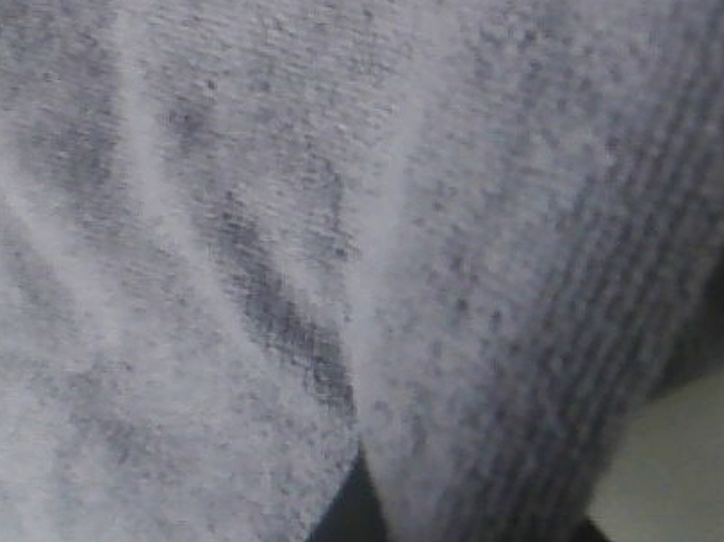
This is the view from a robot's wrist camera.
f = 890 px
Operator: At which pixel can you see the towel, and how far away, in centimetres?
Robot: (305, 197), 12 centimeters
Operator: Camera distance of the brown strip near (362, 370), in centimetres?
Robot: Brown strip not found.
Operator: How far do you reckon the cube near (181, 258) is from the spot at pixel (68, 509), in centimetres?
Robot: Not in the image.
